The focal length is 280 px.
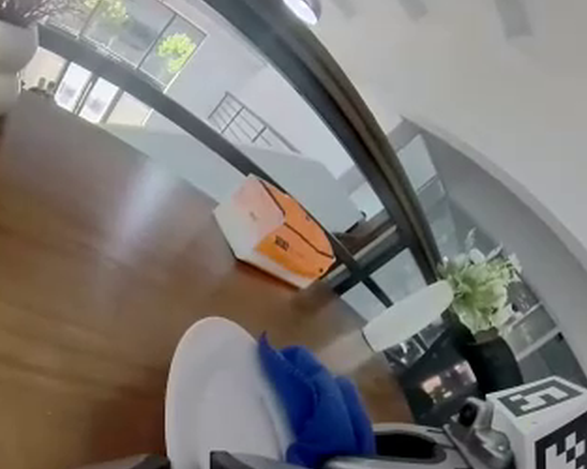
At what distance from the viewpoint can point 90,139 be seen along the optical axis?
253mm

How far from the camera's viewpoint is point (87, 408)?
7.7cm

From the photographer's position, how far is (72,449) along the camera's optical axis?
0.060m

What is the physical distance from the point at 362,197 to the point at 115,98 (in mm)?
6064

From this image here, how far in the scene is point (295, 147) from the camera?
178.13 inches

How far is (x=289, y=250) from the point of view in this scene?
13.73 inches

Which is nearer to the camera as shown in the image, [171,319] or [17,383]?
[17,383]

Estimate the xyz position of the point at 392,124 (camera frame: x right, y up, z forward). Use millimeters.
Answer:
(1207, 1309, 3604)

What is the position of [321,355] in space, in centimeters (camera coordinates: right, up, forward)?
(4.0, -14.1, 33.0)

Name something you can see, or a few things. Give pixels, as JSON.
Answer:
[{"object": "plate", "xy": [214, 396]}]

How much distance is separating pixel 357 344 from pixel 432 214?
477.1cm

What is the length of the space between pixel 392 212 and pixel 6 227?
2.570ft

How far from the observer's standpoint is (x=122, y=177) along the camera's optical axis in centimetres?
24.7

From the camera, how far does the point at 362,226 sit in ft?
9.884

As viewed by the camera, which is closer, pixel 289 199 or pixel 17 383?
pixel 17 383

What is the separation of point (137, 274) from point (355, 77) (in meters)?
4.769

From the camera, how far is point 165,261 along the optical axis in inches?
7.94
